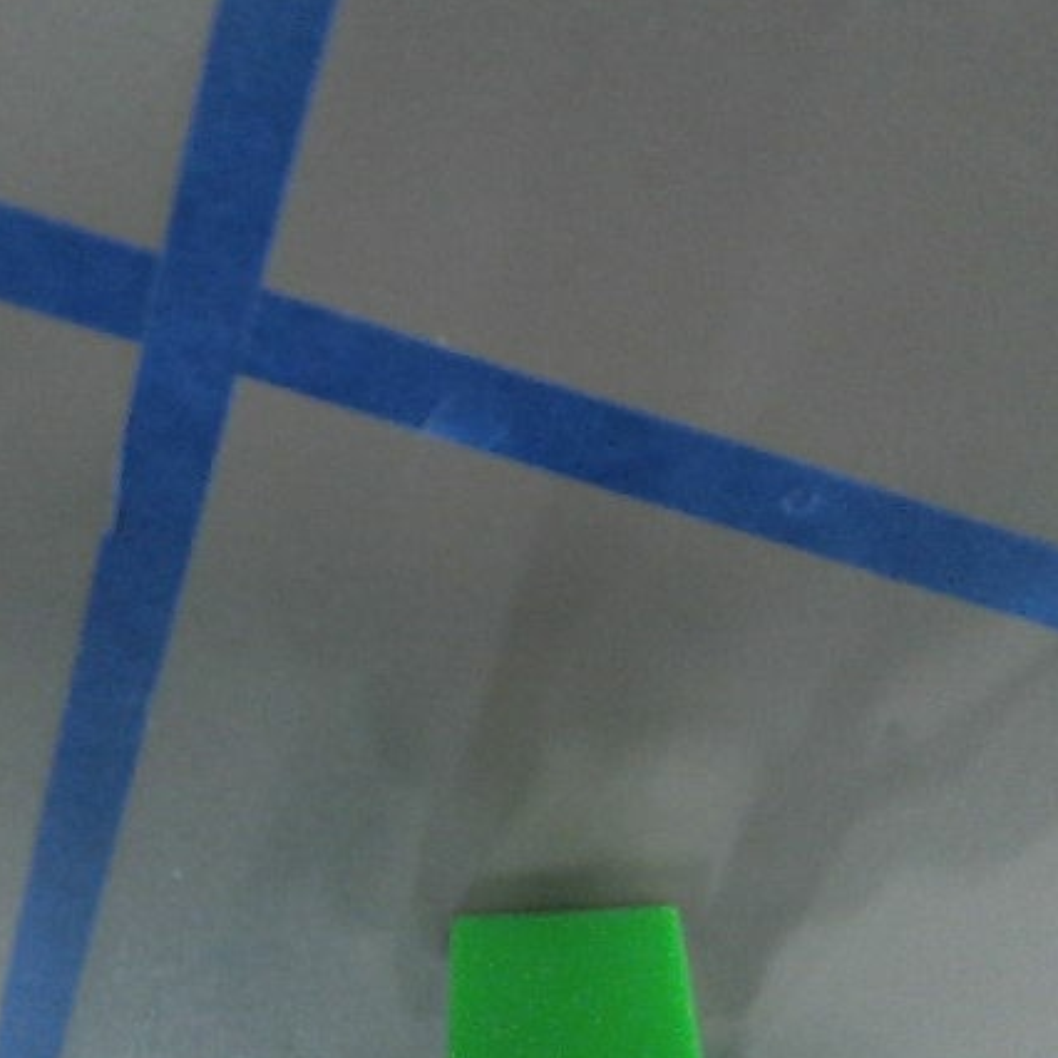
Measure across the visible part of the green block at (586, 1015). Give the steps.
Actual size ≈ 3.1 cm
Edge pixels: (450, 1015), (694, 1015)
Apparent size = 694 − 450 = 244 px
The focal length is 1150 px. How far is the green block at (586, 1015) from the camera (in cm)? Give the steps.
Depth = focal length × actual size ÷ apparent size = 1150 × 3.1 ÷ 244 = 14.6 cm
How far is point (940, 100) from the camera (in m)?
0.106
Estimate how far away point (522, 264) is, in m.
0.114
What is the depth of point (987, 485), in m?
0.127
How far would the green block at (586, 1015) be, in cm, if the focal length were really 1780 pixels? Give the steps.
Depth = focal length × actual size ÷ apparent size = 1780 × 3.1 ÷ 244 = 22.6 cm
